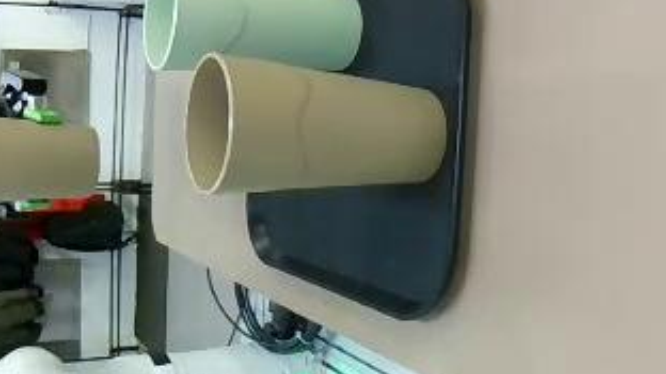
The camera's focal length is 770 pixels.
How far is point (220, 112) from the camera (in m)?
0.493
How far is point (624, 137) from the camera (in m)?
0.371
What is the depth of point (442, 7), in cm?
49.5
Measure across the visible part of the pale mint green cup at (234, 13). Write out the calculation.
Actual size ~ 17.1 cm
Edge pixels: (146, 13), (361, 13)
Size in the image = 361 - 146 = 215 px
